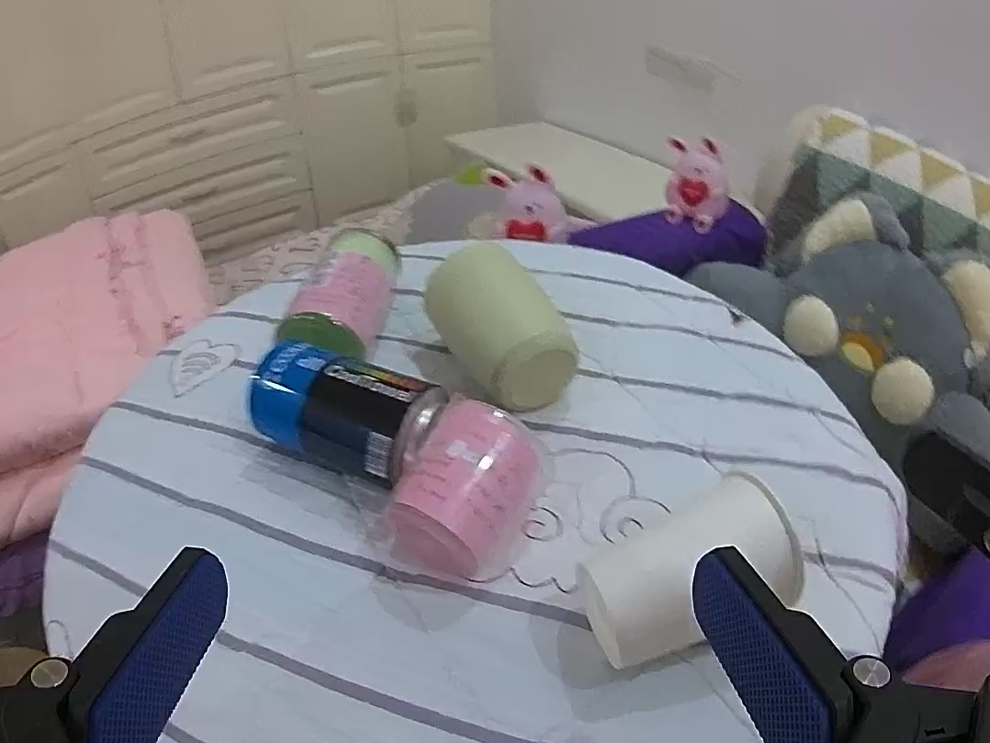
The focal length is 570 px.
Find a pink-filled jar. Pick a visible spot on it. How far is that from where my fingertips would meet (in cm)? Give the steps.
Where the fingertips would meet: pixel (455, 538), depth ≈ 13.1 cm
Pink-filled jar: pixel (466, 496), depth ≈ 25.3 cm
Ahead = object depth − fingertip depth = 25.3 − 13.1 = 12.2 cm
Right of the fingertips ≈ 0.5 cm
Down from the fingertips ≈ 1.3 cm
Straight-line distance = √(ahead² + right² + down²) = √(12.2² + 0.5² + 1.3²) = 12.3 cm
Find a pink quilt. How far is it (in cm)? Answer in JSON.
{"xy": [57, 354], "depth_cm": 77.7}
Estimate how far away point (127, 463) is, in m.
0.346
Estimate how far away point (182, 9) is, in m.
1.359
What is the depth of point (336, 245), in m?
0.431
